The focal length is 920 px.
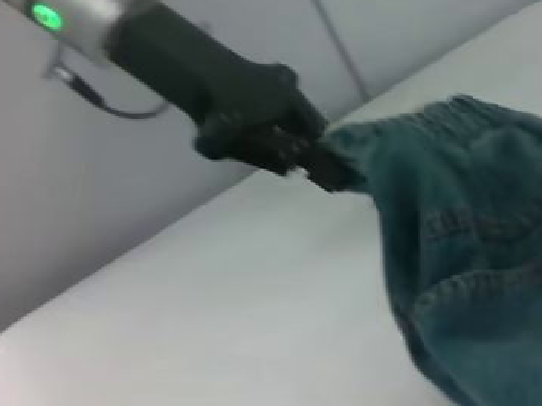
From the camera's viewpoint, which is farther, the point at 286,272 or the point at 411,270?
the point at 286,272

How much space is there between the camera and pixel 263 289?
26.24 inches

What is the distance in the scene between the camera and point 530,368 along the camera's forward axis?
0.424 m

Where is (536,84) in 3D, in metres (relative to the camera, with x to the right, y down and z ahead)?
(0.213, -0.095, 0.727)

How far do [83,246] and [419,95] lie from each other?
1.112ft

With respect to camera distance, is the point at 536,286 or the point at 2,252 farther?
the point at 2,252

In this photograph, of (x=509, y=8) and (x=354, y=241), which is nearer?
(x=354, y=241)

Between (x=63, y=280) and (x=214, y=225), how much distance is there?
6.33 inches

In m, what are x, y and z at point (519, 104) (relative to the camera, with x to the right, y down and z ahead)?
(0.194, -0.077, 0.707)

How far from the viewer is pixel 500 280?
1.584ft

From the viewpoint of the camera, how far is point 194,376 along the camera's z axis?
2.012ft

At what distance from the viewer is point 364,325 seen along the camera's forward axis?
1.839ft

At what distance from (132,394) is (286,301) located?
11.8cm

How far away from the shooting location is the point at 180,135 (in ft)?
2.803

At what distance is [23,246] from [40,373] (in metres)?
0.156

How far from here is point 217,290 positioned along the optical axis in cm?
70.2

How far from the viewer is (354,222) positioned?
2.240ft

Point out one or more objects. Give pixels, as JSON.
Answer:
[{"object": "waist", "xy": [449, 119]}]
